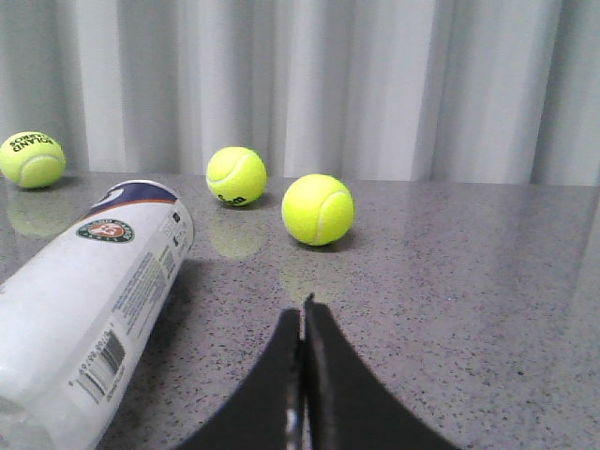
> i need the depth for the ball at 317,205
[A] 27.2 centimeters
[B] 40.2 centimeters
[B] 40.2 centimeters
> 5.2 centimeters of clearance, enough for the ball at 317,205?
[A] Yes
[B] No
[B] No
